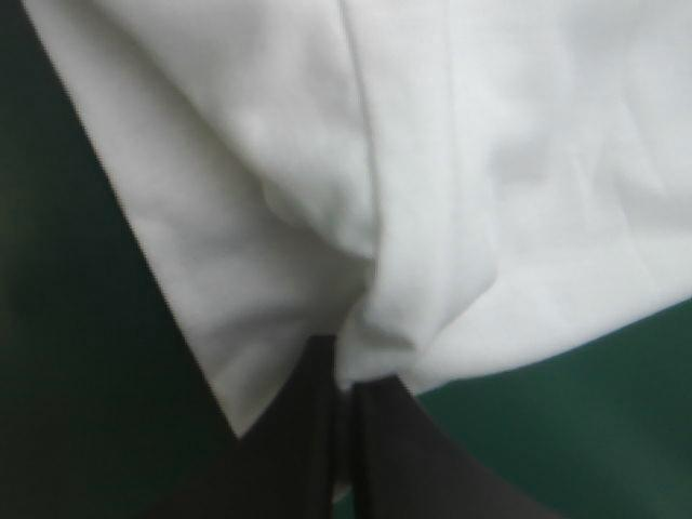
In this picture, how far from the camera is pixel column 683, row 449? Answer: 18.7 cm
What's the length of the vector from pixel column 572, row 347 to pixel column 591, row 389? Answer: 2.4 cm
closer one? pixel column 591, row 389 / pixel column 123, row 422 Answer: Pixel column 123, row 422
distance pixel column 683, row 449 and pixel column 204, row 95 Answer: 19.6 cm
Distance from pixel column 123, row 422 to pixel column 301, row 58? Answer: 9.5 cm
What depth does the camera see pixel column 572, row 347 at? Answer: 15.5 cm
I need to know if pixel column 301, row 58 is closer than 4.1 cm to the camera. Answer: Nope
